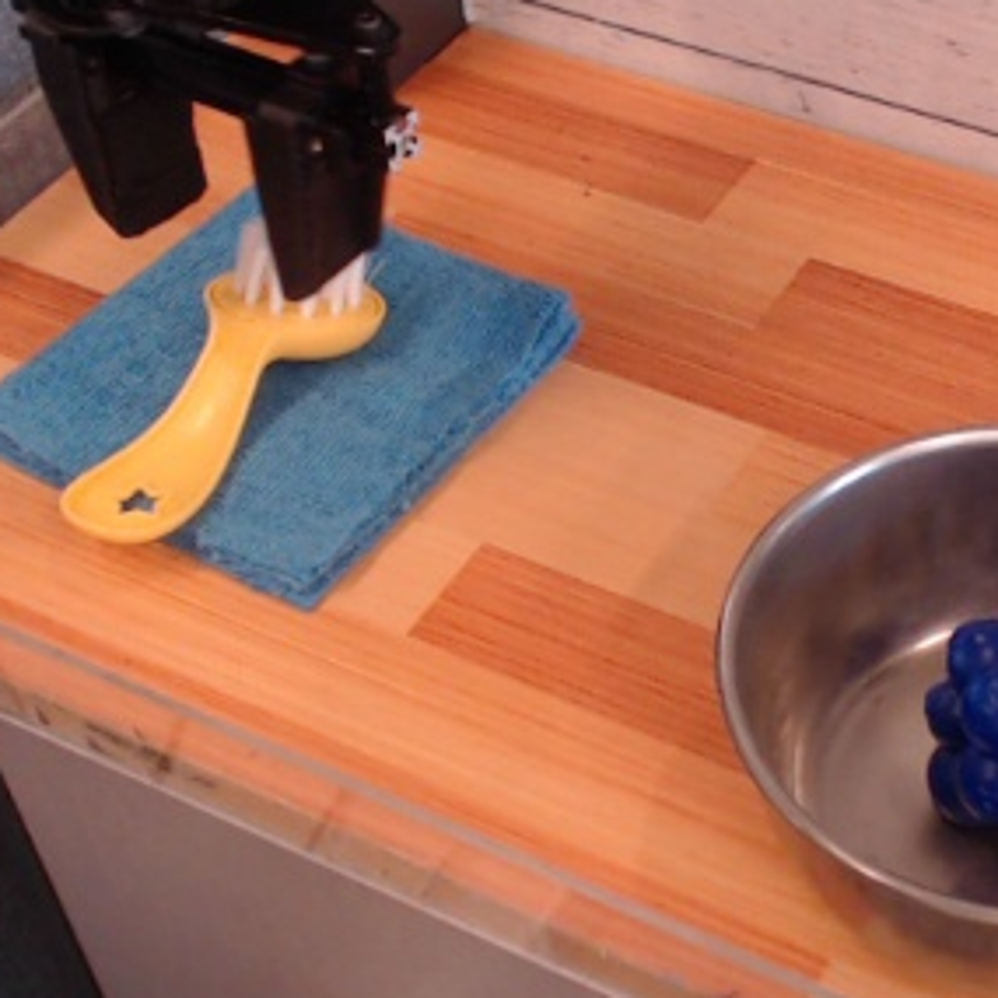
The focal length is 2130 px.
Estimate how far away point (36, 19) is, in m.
0.44
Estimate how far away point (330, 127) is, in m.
0.42
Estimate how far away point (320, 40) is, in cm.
40.7
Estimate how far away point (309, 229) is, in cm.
43.2
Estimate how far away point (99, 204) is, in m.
0.47
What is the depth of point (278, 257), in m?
0.44
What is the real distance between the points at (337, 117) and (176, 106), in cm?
7.0
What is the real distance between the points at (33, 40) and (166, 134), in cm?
3.8
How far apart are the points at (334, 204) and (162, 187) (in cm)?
5.4
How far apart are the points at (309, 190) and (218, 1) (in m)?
0.04
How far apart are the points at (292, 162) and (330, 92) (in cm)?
1.6
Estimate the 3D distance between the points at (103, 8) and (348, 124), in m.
0.07
